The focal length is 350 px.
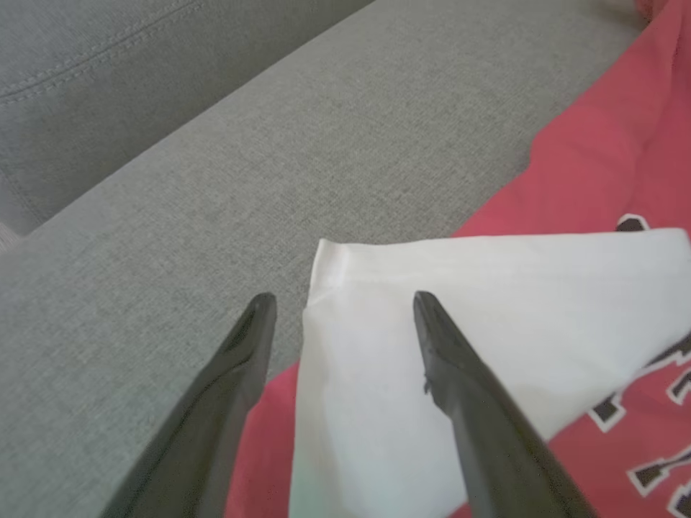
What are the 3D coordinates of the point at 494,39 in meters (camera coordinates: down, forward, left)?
(-0.134, 0.217, -0.091)

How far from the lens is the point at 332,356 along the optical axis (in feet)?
0.38

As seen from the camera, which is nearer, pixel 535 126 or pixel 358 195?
pixel 358 195

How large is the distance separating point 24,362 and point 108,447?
52 mm

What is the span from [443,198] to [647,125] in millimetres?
116

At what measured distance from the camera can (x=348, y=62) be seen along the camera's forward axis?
0.675ft

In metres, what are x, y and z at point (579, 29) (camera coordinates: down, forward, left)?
(-0.147, 0.226, -0.150)

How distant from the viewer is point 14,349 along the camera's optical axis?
135mm

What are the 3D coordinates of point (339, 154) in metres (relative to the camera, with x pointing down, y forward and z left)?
(-0.051, 0.176, 0.003)

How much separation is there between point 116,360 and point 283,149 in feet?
0.39

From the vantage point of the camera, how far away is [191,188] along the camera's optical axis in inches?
6.62

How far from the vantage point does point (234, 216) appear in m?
0.16

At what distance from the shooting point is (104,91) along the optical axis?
0.26 metres

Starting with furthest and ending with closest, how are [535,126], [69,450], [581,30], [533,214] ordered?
[581,30], [535,126], [533,214], [69,450]

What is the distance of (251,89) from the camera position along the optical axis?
7.80 inches

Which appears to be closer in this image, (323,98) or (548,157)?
(548,157)

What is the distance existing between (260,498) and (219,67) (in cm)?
32.9

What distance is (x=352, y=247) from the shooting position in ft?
0.48

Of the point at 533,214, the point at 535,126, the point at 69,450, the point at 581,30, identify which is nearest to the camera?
the point at 69,450

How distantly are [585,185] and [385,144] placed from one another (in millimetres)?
94

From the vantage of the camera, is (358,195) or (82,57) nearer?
(358,195)

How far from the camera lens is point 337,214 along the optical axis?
161 millimetres

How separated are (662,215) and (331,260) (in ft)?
0.51
